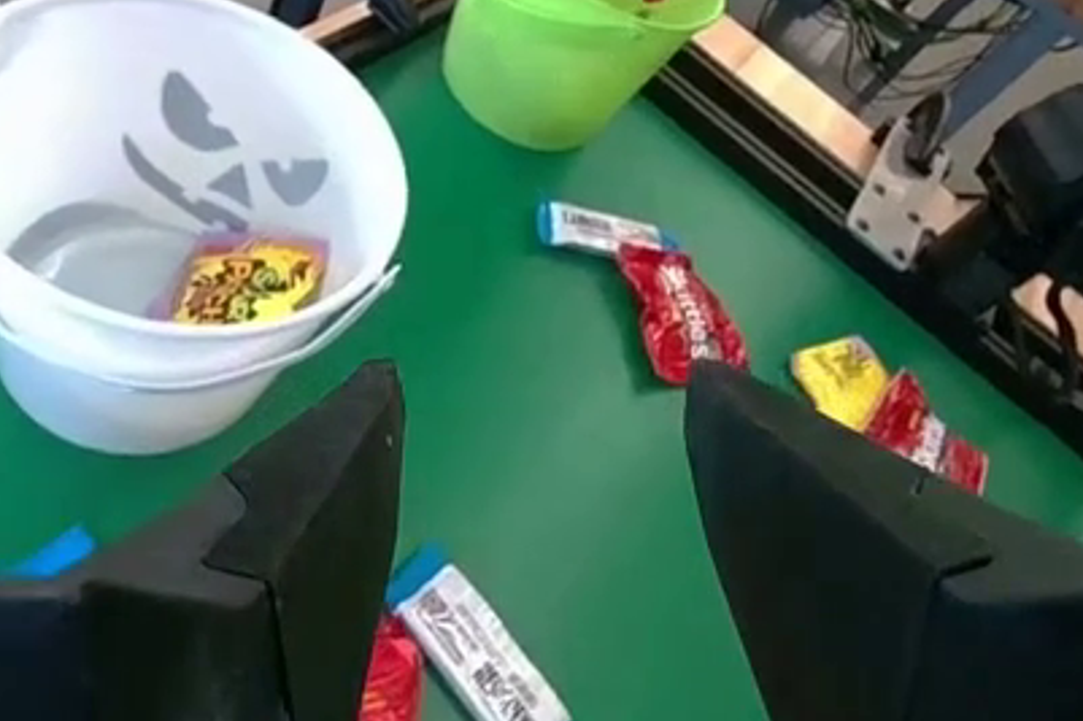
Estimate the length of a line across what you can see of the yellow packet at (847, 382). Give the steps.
Physical size ~ 4.6 cm
Edge pixels: (819, 345), (870, 412)
Apparent size = sqrt((870 - 819)**2 + (412 - 345)**2) = 84 px
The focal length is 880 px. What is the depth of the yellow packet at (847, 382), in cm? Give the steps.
Depth = focal length * physical size / apparent size = 880 * 4.6 / 84 = 48.2 cm
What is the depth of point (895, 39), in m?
2.59
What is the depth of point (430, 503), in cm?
36.3
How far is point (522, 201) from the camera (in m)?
0.50
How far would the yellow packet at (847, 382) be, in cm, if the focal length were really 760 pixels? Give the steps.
Depth = focal length * physical size / apparent size = 760 * 4.6 / 84 = 41.6 cm
